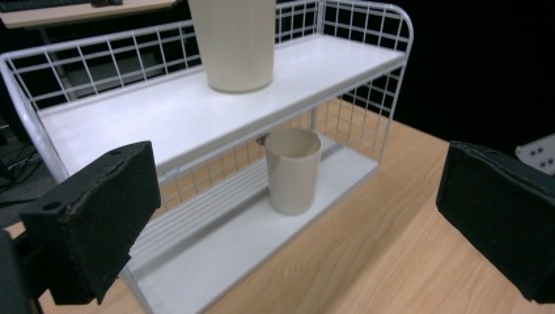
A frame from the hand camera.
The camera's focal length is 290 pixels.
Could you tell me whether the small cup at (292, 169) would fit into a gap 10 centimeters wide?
yes

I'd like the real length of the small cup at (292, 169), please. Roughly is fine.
approximately 12 centimeters

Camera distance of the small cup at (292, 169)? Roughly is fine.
approximately 33 centimeters

